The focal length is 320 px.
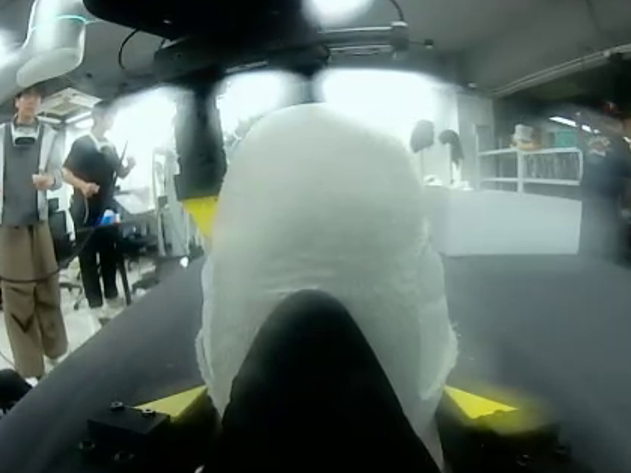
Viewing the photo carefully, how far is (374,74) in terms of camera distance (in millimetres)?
4378

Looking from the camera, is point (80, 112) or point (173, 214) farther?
point (80, 112)

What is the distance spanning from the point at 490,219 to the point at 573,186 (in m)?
3.297

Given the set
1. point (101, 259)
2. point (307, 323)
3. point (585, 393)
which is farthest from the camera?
point (101, 259)

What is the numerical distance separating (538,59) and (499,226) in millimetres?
4303

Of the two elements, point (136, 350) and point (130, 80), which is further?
point (130, 80)

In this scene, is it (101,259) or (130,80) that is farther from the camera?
(130,80)

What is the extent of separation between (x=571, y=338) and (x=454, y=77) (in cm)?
537.0

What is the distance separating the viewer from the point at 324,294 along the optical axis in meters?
0.080

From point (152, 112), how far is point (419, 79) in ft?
12.744

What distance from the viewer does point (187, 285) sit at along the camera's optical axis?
34.9cm

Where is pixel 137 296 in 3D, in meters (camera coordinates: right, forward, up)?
(-1.139, 1.781, -0.344)

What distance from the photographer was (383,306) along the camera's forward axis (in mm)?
81

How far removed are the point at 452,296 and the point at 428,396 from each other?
0.206m

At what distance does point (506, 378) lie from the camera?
13.8cm

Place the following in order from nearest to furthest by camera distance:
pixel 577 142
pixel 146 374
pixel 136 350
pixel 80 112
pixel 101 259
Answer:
pixel 146 374, pixel 136 350, pixel 101 259, pixel 577 142, pixel 80 112

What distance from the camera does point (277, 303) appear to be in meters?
0.080

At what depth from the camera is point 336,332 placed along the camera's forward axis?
0.245ft

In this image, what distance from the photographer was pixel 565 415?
9.8 centimetres

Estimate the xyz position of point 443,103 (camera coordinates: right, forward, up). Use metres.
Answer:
(1.988, 4.485, 2.188)

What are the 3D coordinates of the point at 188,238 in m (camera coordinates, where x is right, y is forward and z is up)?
(-0.875, 2.087, 0.002)

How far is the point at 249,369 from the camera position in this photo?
75mm

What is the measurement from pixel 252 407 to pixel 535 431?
0.244 feet
